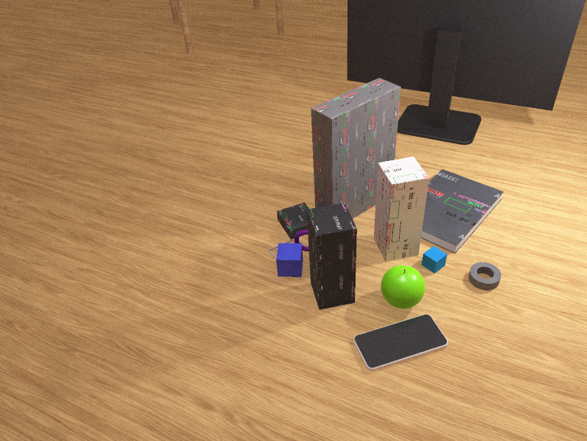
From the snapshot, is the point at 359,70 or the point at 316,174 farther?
the point at 359,70

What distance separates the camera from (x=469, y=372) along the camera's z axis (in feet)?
2.751

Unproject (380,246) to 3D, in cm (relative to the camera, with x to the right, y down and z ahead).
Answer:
(18.5, 5.5, 105.7)

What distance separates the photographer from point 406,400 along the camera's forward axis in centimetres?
80.7

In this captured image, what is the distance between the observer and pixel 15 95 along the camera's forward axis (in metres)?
1.782

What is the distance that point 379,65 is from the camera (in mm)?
1415

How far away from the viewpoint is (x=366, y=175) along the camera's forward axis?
110.5cm

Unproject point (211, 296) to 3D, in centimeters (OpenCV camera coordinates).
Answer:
(-16.5, 15.2, 100.2)

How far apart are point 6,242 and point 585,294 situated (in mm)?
1249

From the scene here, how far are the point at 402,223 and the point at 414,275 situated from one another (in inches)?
4.70

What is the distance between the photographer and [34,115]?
165.4 centimetres

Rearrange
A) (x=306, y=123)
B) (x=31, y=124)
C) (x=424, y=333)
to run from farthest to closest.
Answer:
(x=31, y=124), (x=306, y=123), (x=424, y=333)

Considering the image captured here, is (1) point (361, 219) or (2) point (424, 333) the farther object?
(1) point (361, 219)

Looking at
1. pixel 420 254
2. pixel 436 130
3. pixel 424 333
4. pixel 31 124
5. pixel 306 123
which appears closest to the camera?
pixel 424 333

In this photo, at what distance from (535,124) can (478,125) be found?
0.163 m

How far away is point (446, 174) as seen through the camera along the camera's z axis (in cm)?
122.7

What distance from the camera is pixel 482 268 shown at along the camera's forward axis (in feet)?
3.267

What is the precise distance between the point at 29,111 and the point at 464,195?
142.3cm

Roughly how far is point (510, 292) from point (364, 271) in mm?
283

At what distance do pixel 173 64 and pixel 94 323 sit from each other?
4.058 feet

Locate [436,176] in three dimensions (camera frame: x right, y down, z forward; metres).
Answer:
(0.351, -0.109, 1.225)

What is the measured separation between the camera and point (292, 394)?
2.715 feet

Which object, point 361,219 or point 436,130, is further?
point 436,130
